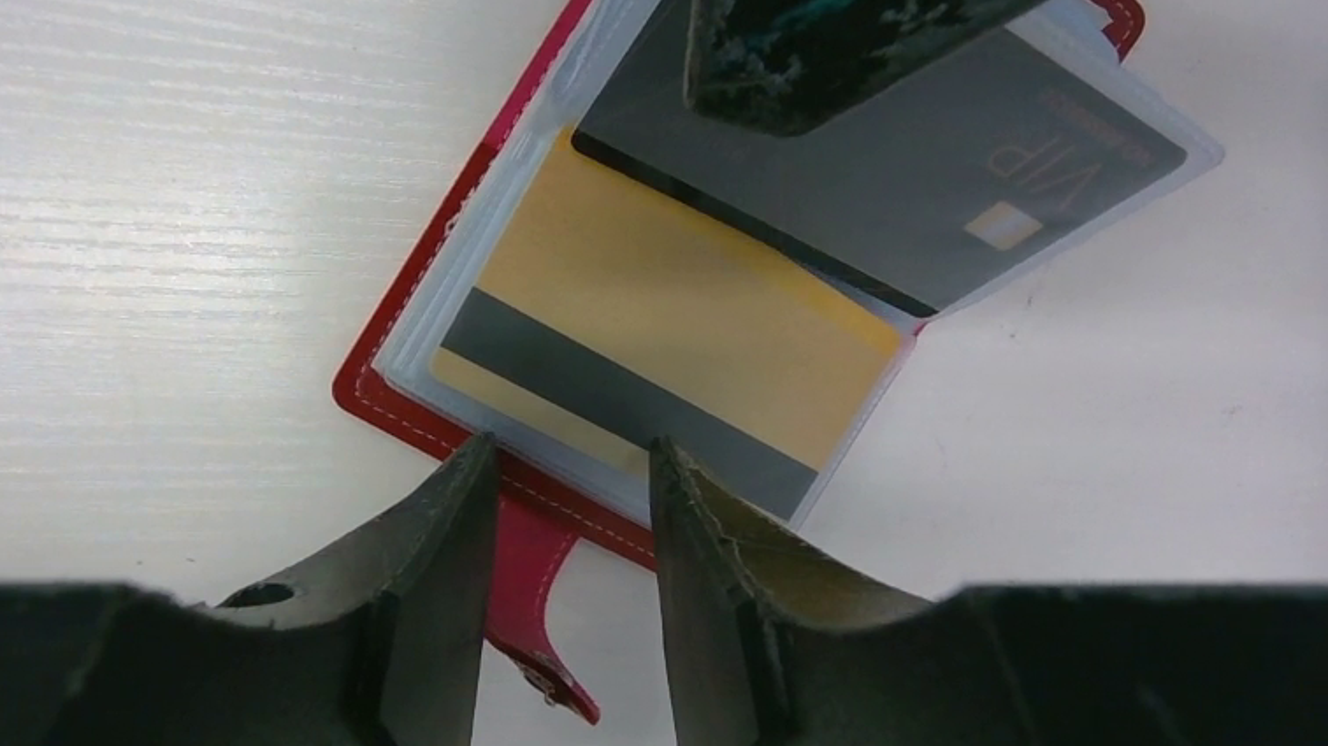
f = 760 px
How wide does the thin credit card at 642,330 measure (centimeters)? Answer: 5.2cm
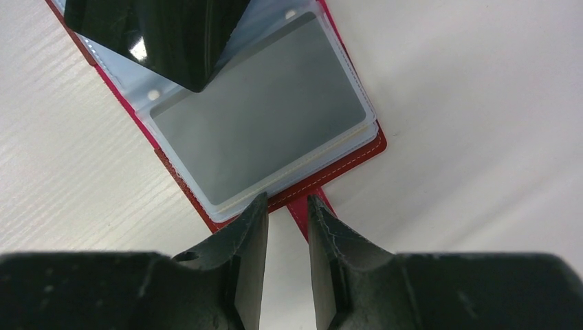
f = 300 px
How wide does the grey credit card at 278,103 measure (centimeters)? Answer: 5.2cm
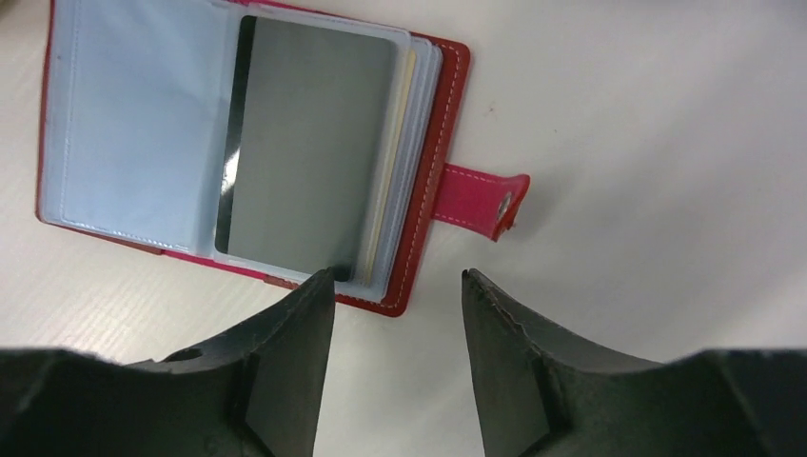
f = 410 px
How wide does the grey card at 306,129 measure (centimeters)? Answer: 5.7cm
